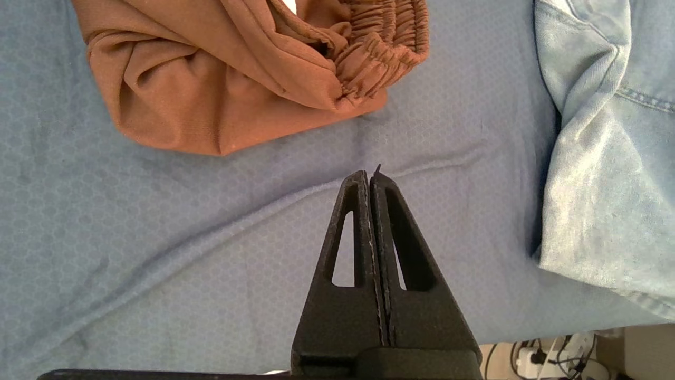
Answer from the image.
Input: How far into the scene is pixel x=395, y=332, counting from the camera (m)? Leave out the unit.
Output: 0.072
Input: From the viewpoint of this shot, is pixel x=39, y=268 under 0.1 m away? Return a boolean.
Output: false
